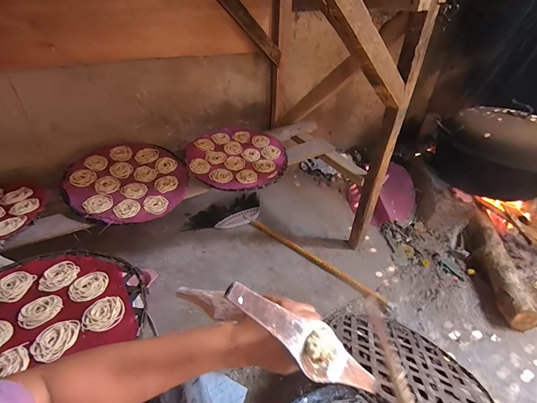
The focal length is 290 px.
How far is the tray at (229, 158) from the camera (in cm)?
106.0
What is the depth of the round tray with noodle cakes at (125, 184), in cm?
91.2
